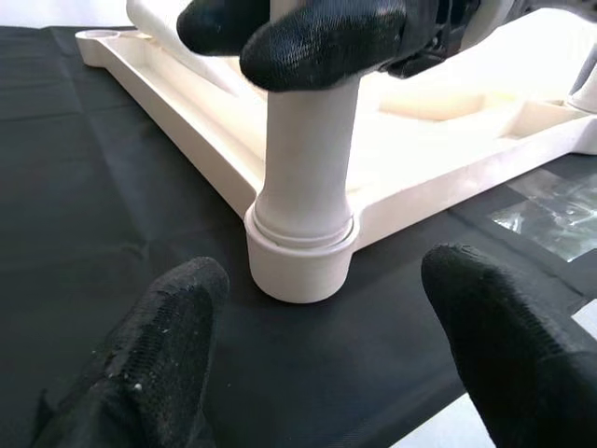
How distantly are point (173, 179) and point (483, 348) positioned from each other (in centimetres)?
23.8

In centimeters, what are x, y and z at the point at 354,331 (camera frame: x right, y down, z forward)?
(2.5, 5.0, 17.5)

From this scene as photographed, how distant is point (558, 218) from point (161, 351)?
0.286m

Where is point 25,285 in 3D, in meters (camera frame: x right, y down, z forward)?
(-0.134, 0.030, 0.183)

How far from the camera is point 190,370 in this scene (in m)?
0.075

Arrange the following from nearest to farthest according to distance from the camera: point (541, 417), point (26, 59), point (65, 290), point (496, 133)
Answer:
point (541, 417), point (65, 290), point (496, 133), point (26, 59)

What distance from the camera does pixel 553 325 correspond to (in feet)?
0.201

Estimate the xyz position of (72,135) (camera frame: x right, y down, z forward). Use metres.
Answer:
(-0.193, -0.074, 0.318)

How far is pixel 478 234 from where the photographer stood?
23.9 cm

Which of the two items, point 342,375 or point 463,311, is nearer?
point 463,311

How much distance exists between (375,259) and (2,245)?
0.672ft

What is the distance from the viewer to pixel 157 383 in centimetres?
6.1

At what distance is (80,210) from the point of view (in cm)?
23.6

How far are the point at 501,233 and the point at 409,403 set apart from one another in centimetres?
14.4

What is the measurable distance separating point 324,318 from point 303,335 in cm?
1.4

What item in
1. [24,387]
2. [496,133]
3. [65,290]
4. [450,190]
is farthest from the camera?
[496,133]

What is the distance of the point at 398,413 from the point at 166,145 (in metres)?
0.260

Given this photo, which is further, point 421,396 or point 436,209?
point 436,209

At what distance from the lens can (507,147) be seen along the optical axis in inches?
9.98

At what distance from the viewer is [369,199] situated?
0.631ft

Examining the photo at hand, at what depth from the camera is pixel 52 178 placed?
26.3 cm

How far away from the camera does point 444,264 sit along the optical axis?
91 millimetres

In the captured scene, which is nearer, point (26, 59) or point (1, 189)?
point (1, 189)
